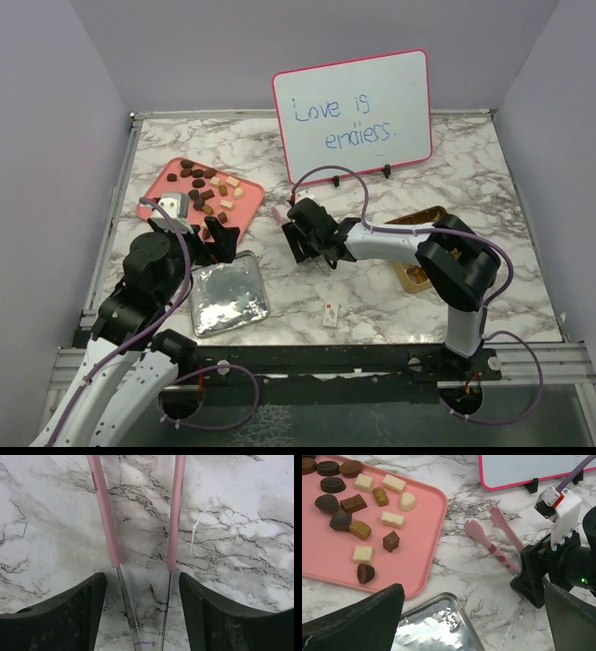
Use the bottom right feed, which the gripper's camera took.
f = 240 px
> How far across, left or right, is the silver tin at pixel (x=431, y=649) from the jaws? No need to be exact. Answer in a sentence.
The arm's lateral step to align the jaws with the silver tin at pixel (x=431, y=649) is 7 cm to the left.
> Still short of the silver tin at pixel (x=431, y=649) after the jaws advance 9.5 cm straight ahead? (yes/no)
No
